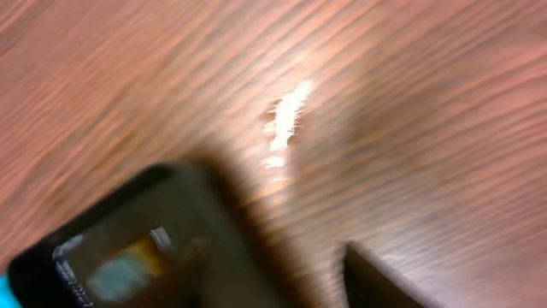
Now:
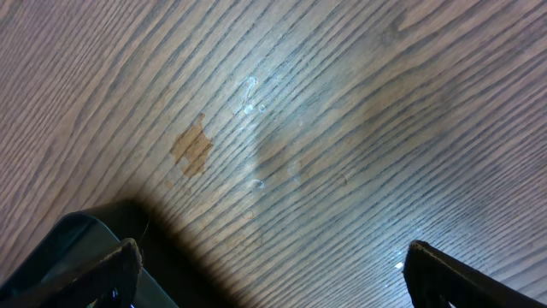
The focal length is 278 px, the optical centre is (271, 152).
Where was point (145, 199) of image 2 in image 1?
[221, 161]
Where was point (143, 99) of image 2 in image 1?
[243, 55]
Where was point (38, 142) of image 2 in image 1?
[111, 82]
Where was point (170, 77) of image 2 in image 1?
[280, 37]
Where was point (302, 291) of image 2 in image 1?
hidden
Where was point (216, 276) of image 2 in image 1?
[279, 254]
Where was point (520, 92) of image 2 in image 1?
out of view
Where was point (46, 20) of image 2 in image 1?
out of view
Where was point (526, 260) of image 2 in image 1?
out of view
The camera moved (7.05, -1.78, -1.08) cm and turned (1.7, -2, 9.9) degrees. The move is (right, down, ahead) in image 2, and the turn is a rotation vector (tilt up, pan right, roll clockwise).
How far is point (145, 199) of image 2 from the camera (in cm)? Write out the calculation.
Same point in image 1: (221, 161)
Lens distortion: small
Corrected for the turn = (221, 161) rotated by (-1.7, 2, -9.9) degrees = (234, 177)
Shift in x = 234 - 145 = 89 px
Pixels from centre = 234 - 271 = -37 px
Depth = (focal length * move right - pixels from centre * move ahead) / shift = (278 * 7.05 - (-37) * (-1.08)) / 89 = (1959.9 - 39.96) / 89 = 1919.94 / 89 = 21.6 cm
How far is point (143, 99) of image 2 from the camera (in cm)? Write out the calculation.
Same point in image 1: (243, 55)
Lens distortion: small
Corrected for the turn = (243, 55) rotated by (-1.7, 2, -9.9) degrees = (238, 70)
Shift in x = 238 - 143 = 95 px
Pixels from centre = 238 - 271 = -33 px
Depth = (focal length * move right - pixels from centre * move ahead) / shift = (278 * 7.05 - (-33) * (-1.08)) / 95 = (1959.9 - 35.64) / 95 = 1924.26 / 95 = 20.3 cm
